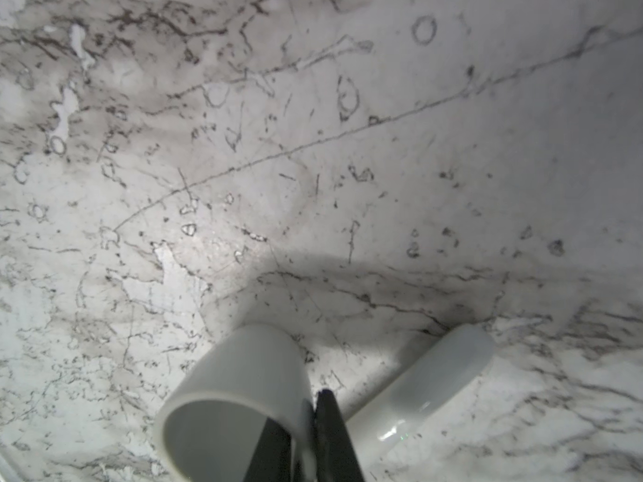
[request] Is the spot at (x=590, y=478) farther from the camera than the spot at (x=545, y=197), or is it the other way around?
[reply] The spot at (x=590, y=478)
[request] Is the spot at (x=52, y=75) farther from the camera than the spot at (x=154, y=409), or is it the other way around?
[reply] The spot at (x=154, y=409)
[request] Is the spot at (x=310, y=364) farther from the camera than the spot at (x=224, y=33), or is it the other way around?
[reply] The spot at (x=310, y=364)
